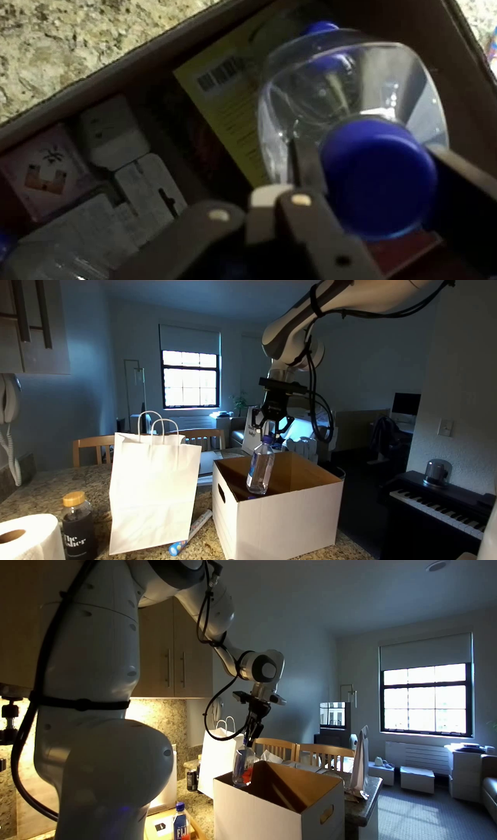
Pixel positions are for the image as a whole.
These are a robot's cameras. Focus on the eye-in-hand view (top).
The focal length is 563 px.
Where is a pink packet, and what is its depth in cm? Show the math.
Position in the image: (46, 175)
Endpoints: (15, 192), (78, 155)
Apparent span = sqrt((78 - 15)**2 + (192 - 155)**2) = 73 px
Real span ~ 5.9 cm
Distance = focal length * real span / apparent span = 563 * 5.9 / 73 = 45.5 cm
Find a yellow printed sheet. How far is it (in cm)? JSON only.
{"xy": [227, 100], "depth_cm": 50.9}
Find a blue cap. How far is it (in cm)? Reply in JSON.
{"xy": [378, 178], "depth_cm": 15.5}
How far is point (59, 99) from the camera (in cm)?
29.9
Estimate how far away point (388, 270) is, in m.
0.574
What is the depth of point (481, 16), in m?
0.592
